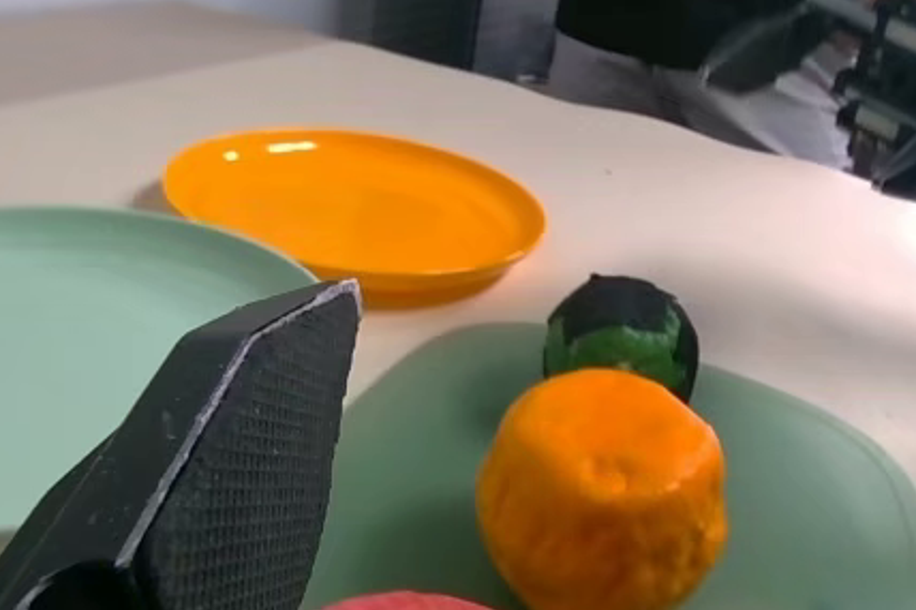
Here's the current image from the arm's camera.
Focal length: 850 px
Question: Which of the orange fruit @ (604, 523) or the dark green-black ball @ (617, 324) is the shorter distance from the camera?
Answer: the orange fruit

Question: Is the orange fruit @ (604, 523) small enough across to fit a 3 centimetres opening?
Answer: no

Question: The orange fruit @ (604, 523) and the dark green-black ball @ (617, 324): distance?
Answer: roughly 9.7 centimetres

